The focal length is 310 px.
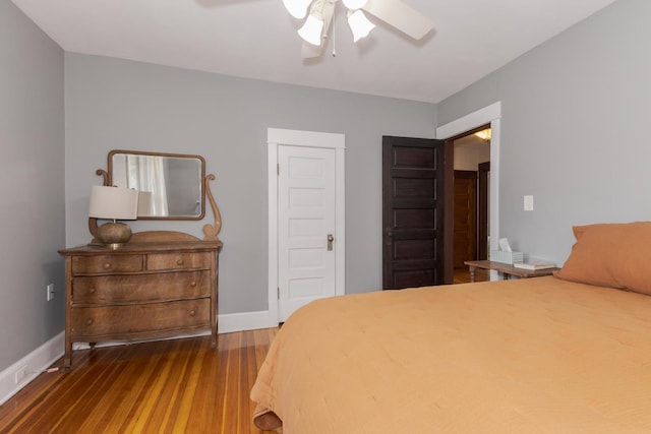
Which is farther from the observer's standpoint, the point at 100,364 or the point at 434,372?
the point at 100,364

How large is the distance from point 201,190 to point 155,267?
85 centimetres

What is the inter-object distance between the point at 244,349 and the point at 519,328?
2242 mm

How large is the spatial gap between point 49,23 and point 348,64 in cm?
229

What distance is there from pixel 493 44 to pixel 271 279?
9.35ft

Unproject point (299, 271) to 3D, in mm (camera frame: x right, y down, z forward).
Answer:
(-273, 578, 3311)

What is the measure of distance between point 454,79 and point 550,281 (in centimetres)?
220

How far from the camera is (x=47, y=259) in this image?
2428mm

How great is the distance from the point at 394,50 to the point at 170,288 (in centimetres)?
265

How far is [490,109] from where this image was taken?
2955 millimetres

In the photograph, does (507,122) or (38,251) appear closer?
(38,251)

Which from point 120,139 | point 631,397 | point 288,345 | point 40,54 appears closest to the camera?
point 631,397

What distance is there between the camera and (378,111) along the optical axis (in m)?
3.57

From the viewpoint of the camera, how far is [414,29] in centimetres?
172

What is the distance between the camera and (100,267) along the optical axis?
2.33 metres

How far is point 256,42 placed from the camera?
8.25 ft

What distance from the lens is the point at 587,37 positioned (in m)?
2.18

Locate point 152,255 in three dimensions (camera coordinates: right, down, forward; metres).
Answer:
(-1.35, 0.30, 2.44)

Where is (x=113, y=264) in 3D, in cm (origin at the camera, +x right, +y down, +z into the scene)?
(-159, 36, 236)

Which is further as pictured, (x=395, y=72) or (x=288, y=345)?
(x=395, y=72)

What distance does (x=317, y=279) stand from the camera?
3.37m

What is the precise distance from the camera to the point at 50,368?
7.59 ft

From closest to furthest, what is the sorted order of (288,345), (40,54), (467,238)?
(288,345)
(40,54)
(467,238)
